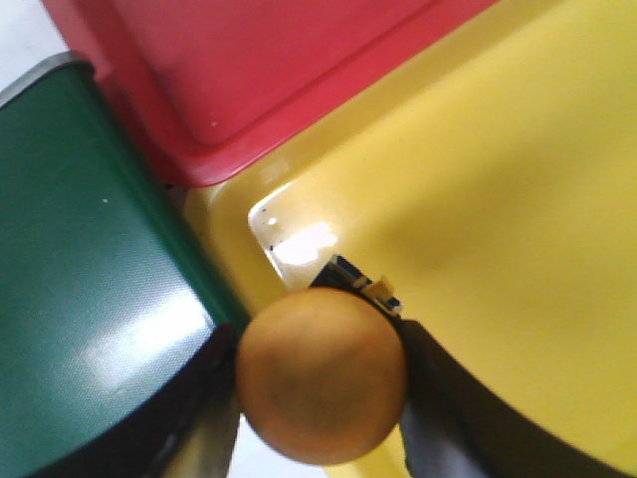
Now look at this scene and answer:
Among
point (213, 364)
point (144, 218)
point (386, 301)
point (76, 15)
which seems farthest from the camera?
point (76, 15)

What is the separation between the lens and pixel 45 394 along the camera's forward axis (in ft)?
0.64

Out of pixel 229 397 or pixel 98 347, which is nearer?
pixel 229 397

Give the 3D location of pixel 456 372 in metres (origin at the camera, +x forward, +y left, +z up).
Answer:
(0.088, -0.025, -0.026)

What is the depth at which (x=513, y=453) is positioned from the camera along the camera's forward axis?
0.213ft

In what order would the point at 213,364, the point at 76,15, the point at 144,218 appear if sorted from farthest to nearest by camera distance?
the point at 76,15 > the point at 144,218 > the point at 213,364

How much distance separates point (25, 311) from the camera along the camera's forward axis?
0.20 meters

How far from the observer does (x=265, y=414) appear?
100mm

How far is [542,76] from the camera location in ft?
0.80

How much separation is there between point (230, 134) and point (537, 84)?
0.514 feet

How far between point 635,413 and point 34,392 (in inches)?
10.73

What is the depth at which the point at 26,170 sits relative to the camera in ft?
0.64

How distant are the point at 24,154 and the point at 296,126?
11.1 cm

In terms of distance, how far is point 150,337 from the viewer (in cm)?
19.2

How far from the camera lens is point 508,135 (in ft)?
0.81

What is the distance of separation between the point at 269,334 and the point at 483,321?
0.574ft

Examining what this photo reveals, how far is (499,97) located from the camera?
0.25 metres

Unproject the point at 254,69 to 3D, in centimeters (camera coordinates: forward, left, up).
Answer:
(25.6, 3.2, 8.2)

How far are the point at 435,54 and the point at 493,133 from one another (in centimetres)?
5.2

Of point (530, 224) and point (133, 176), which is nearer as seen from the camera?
point (133, 176)

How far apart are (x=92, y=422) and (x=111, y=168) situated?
10.0cm

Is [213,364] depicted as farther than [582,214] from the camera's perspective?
No

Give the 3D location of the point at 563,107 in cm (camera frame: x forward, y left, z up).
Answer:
(24.4, -12.2, 5.9)
